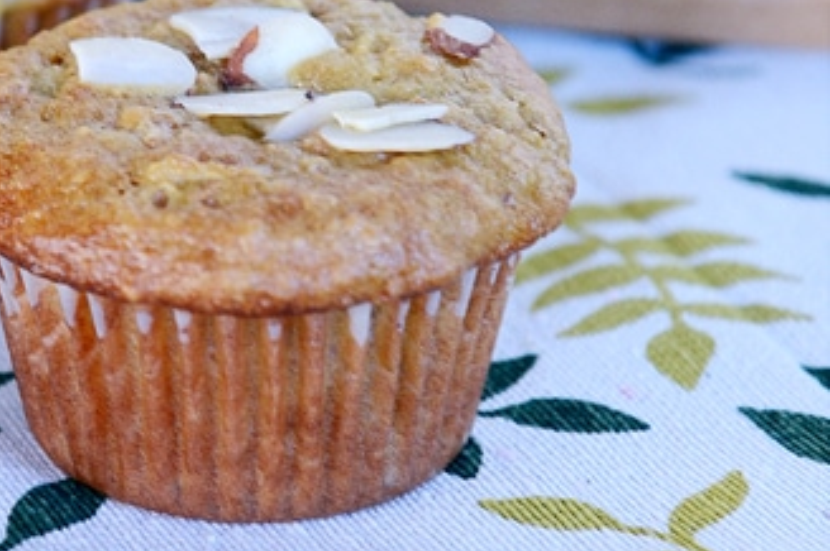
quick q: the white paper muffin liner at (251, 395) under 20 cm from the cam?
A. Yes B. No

B.

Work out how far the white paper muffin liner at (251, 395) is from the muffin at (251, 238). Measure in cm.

2.1 cm

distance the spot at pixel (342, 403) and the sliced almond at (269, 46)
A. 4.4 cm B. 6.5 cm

A.

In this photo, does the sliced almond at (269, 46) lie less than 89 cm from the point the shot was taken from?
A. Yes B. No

A.

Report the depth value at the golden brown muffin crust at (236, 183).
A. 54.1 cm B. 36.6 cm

B.

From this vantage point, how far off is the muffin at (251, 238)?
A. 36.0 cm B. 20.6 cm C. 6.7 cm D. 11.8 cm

A.

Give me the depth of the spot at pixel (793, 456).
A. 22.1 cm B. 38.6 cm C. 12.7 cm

B.

